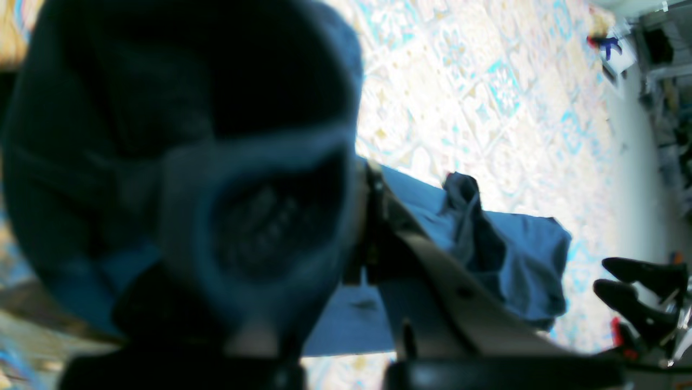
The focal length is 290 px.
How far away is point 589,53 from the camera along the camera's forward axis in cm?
72.3

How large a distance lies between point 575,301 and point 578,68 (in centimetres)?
51.8

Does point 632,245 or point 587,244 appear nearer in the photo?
point 587,244

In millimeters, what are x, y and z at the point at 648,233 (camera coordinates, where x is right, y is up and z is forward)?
(852, -103, 829)

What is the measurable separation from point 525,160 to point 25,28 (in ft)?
1.833

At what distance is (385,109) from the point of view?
31.3cm

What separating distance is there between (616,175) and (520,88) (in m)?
0.459

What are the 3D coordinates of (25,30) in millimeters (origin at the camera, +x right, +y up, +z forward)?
(-188, 96, 163)

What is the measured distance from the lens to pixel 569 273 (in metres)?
0.509

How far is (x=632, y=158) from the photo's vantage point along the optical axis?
0.830 meters

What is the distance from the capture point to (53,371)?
0.149 m

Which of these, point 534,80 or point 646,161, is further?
point 646,161

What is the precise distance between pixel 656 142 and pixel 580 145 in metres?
0.732

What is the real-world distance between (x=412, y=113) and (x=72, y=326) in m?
0.326

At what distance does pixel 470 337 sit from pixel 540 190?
52.4cm

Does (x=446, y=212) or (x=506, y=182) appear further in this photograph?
(x=506, y=182)

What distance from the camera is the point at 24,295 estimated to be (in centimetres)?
14.5

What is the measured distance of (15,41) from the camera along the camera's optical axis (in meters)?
0.161

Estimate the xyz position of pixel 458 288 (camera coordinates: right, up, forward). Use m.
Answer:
(0.023, -0.020, 0.064)

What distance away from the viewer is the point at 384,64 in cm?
32.0

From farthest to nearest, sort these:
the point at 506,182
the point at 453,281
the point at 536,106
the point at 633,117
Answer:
the point at 633,117, the point at 536,106, the point at 506,182, the point at 453,281

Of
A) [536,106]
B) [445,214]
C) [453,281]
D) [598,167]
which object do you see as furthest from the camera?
[598,167]

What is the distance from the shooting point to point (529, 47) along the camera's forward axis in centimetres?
53.2
